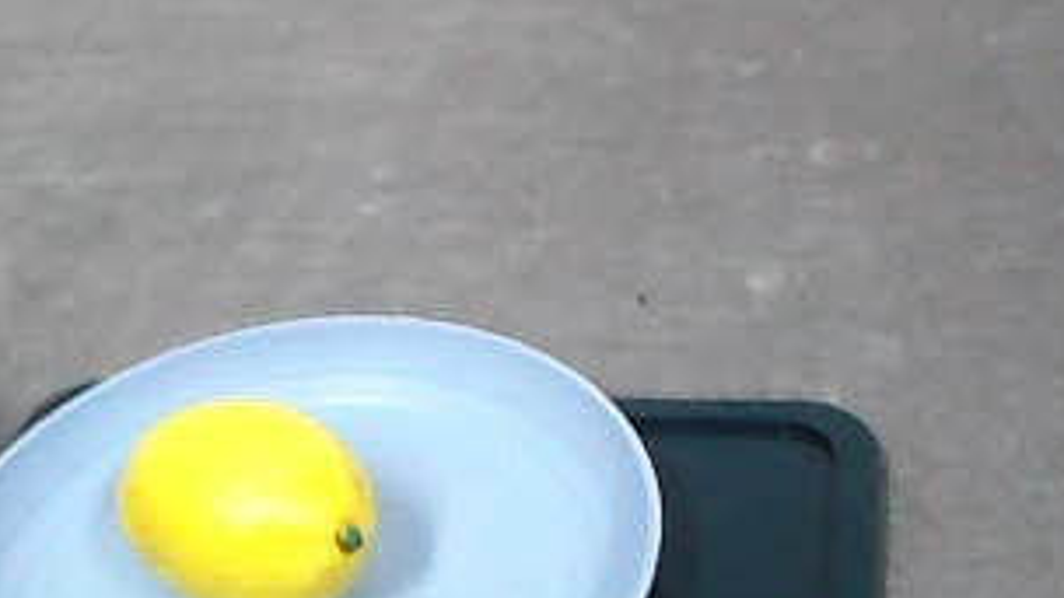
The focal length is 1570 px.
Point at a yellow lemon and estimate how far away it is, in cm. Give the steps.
Pixel: (246, 501)
Opposite edges: (164, 421), (340, 596)
Size in the image = √((340 − 164)² + (596 − 421)²) = 248 px
Actual size ≈ 6.5 cm
Depth = focal length × actual size ÷ size in the image = 1570 × 6.5 ÷ 248 = 41.1 cm
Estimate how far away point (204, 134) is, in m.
0.648
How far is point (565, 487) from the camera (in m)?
0.433
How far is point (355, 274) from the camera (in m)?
0.557
